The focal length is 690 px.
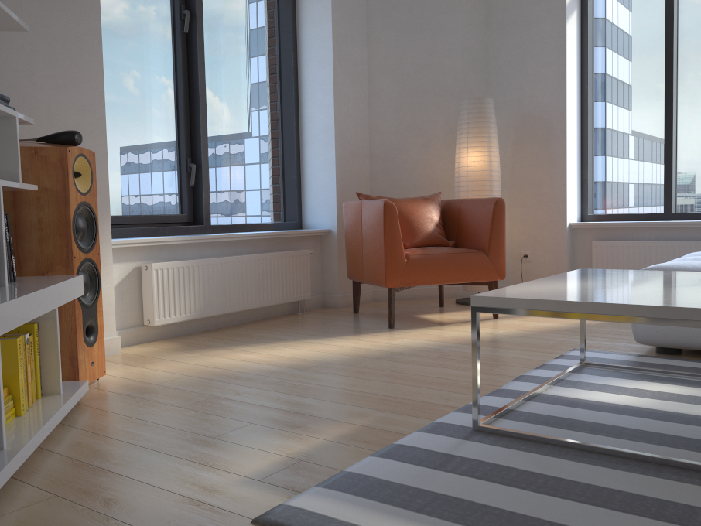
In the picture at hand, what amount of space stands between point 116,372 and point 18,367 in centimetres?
99

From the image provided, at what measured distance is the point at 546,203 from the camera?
5371 mm

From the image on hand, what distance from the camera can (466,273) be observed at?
4352 millimetres

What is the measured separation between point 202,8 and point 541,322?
2989 mm

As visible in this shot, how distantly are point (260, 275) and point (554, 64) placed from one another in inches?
109

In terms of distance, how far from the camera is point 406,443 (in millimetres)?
2081

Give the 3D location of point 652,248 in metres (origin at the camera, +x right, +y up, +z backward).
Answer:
(2.19, 0.10, -4.98)

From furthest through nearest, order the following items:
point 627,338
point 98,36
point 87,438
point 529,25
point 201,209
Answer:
1. point 529,25
2. point 201,209
3. point 627,338
4. point 98,36
5. point 87,438

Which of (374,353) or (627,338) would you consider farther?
(627,338)

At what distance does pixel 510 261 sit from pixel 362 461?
3.89m

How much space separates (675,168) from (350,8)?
9.06ft

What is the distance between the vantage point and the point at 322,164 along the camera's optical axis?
5.20 meters

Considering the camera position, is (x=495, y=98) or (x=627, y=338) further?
(x=495, y=98)

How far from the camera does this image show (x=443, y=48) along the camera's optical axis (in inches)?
217

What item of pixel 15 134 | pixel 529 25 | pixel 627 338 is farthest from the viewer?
pixel 529 25

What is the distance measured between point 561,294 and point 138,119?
307 cm

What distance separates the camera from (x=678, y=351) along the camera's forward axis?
329 centimetres

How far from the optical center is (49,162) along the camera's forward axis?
2.73 meters

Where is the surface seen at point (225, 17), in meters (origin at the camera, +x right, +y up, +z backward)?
(-0.88, 1.73, -4.83)

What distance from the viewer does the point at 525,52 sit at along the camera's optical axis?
5.38 m

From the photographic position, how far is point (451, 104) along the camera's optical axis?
5.56 m

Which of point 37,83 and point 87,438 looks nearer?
point 87,438

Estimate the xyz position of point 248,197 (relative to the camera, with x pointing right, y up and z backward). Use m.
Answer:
(-0.75, 0.48, -5.05)
